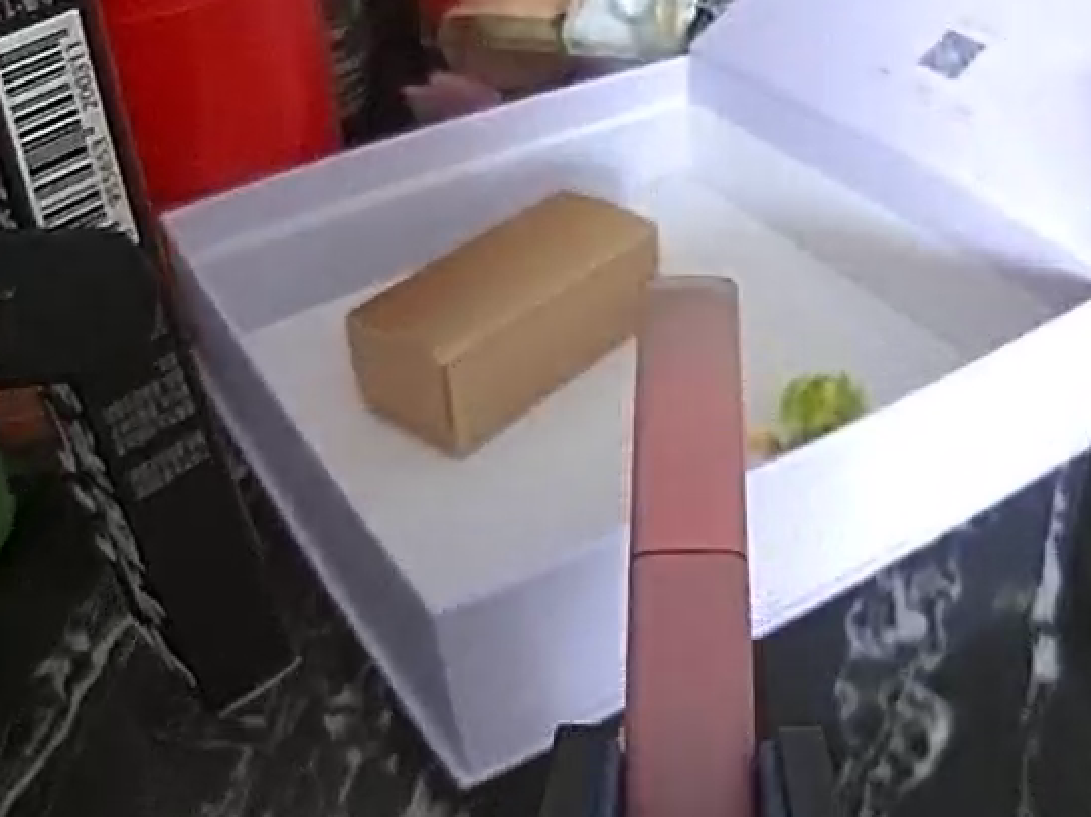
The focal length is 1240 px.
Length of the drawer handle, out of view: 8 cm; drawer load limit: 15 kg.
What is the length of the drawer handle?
8 cm
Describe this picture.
A gripper holds a slim pink tube over an open white box containing a plain tan carton and a small green object, on a black marbled surface with a black box and something red nearby.
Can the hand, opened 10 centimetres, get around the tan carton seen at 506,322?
Yes
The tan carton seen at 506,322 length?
The actual length of the tan carton seen at 506,322 is close to 11.0 centimetres.
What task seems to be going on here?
Placing a pink tube into, or taking it out of, a white box
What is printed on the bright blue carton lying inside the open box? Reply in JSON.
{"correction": "The carton inside the open box is tan, not bright blue", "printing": "none visible on the sides in view"}
